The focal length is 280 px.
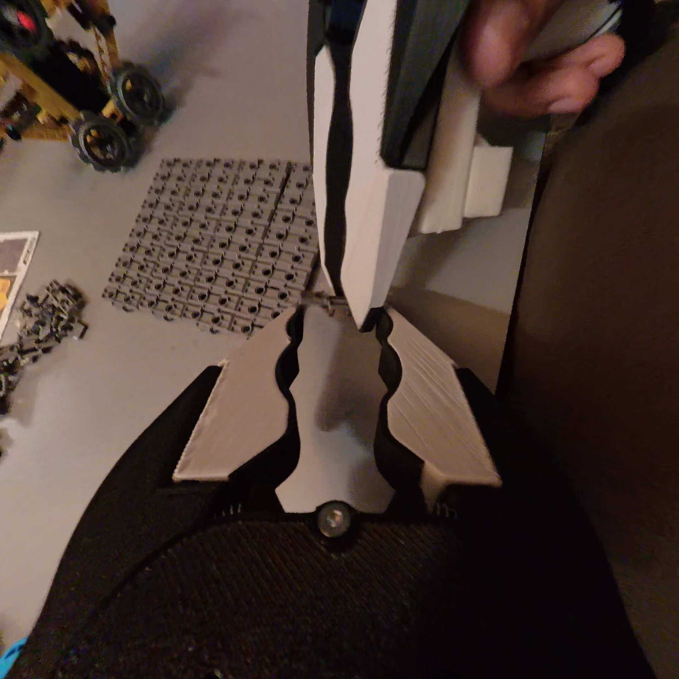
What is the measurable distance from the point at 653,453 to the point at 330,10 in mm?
179

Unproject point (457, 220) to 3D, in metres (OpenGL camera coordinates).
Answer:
(0.043, 0.044, -0.104)

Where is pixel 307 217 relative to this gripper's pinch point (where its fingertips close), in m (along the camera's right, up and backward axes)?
(-0.019, 0.059, -0.020)

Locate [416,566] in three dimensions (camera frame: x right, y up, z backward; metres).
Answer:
(0.012, -0.037, -0.046)

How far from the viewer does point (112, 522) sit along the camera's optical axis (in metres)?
0.055

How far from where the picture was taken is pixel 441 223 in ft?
0.338

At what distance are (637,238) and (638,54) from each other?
0.092 meters

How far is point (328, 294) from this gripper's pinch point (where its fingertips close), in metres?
0.016

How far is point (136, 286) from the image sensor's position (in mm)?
197

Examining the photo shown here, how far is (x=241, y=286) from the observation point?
174mm

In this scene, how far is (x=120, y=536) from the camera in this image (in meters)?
0.053

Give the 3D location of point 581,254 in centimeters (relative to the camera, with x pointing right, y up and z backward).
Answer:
(10.1, 3.6, -11.9)

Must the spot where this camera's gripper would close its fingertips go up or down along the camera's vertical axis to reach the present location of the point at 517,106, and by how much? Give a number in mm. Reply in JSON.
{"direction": "up", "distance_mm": 78}

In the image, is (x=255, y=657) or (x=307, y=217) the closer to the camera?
(x=255, y=657)

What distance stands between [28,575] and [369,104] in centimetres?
30.3

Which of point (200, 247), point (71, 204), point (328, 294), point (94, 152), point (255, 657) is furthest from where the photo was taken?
point (71, 204)

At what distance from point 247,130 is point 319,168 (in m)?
0.134

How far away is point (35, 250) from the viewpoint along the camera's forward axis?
250 mm

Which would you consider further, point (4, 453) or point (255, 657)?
point (4, 453)

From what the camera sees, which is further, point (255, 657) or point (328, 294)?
point (328, 294)

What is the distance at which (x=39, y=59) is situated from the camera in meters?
0.196

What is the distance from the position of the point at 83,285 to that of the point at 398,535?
11.10 inches

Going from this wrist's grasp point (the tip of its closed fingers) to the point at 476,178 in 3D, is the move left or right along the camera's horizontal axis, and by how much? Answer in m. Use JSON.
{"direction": "right", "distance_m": 0.048}

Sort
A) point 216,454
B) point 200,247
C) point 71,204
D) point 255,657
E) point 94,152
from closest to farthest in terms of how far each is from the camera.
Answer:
1. point 255,657
2. point 216,454
3. point 200,247
4. point 94,152
5. point 71,204

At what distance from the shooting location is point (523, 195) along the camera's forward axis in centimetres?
14.8

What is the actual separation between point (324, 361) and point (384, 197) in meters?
0.092

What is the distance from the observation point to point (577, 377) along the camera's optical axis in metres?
0.109
